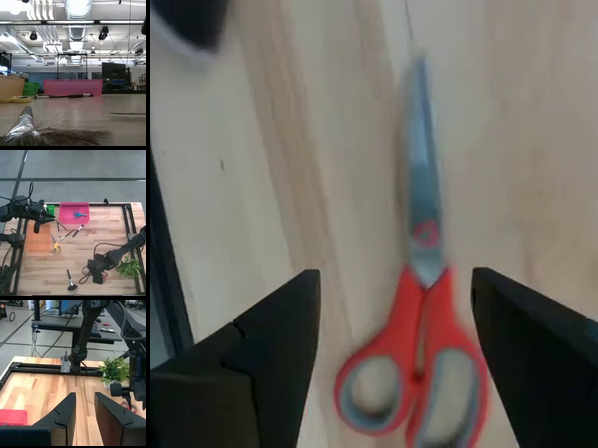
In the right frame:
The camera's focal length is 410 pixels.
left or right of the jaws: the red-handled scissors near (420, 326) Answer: right
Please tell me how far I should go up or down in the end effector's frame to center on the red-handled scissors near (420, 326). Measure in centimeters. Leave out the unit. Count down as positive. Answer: 6.0
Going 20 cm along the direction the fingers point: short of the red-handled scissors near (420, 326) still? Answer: no
